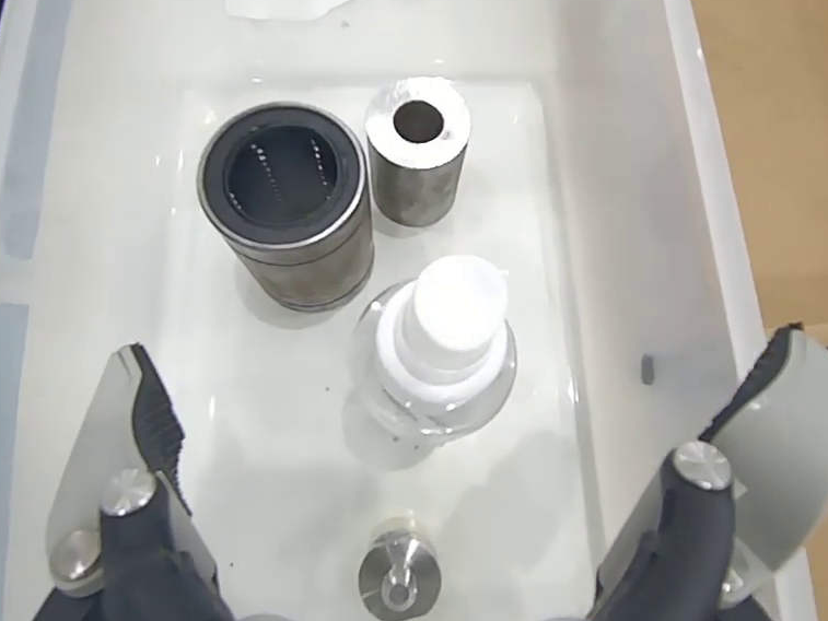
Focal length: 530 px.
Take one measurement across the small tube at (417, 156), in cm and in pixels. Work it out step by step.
Actual span ≈ 5.9 cm
Endpoints: (417, 78), (417, 226)
Span in pixels = 226 − 78 = 148 px
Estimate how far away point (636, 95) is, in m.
0.171
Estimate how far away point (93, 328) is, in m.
0.187
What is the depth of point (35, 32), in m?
0.141
